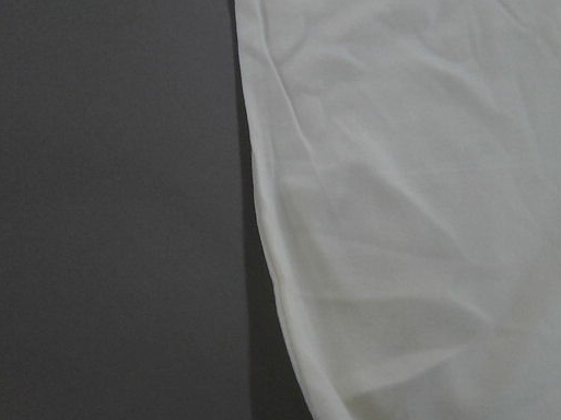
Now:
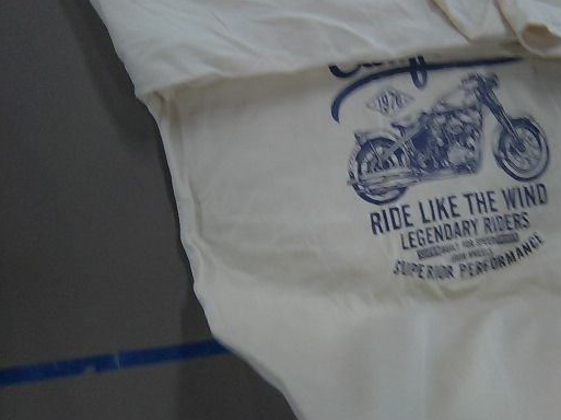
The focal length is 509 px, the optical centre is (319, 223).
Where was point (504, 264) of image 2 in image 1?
out of view
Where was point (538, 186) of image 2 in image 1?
out of view
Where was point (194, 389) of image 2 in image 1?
out of view
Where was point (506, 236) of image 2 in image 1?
out of view
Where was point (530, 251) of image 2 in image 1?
out of view
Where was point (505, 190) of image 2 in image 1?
out of view
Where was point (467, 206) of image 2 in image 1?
out of view
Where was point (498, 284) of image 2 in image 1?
out of view
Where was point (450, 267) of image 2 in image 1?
out of view
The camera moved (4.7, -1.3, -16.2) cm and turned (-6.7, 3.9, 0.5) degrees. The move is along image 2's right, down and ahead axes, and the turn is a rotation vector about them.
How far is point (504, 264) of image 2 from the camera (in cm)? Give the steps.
Same point in image 1: out of view, so can't triangulate
Estimated depth ~ 39.6 cm
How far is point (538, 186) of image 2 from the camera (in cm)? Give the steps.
Same point in image 1: out of view, so can't triangulate
Estimated depth ~ 41.1 cm
